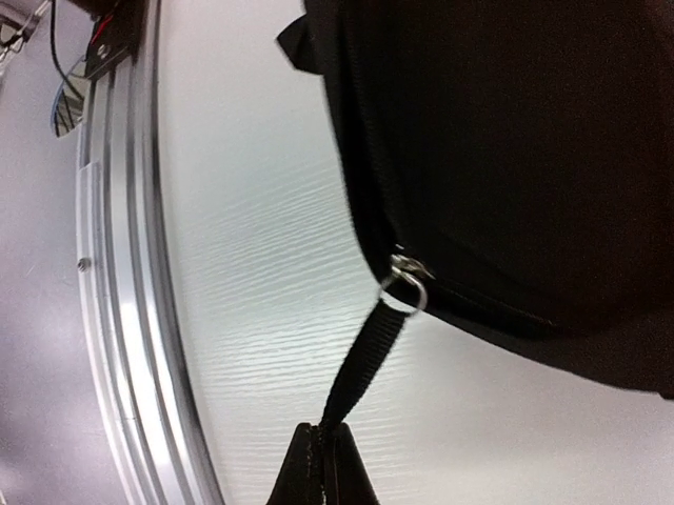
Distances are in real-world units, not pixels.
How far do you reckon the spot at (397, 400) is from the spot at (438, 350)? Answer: 3.4 centimeters
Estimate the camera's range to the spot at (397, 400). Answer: 17.7 centimeters
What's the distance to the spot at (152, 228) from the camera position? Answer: 23.4 centimeters
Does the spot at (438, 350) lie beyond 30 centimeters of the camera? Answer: nope
